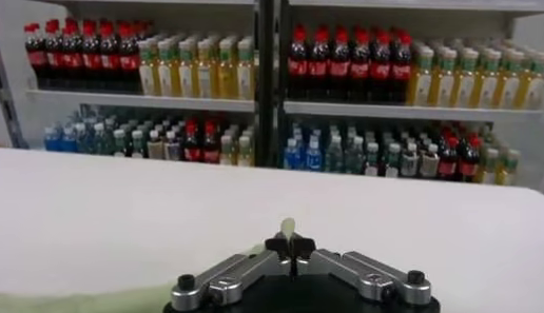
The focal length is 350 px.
Q: Where along the depth axis is point [370, 110], counting from the camera, in feet?
A: Roughly 4.0 ft
Q: Please tell me the depth of point [74, 197] as seen from the camera. Use feet.
A: Roughly 1.6 ft
Q: Tell me: point [3, 213] or point [289, 17], which is nearer the camera?
A: Point [3, 213]
Q: From where this photo was taken, how far away is point [299, 142], in feet?
A: Roughly 4.4 ft
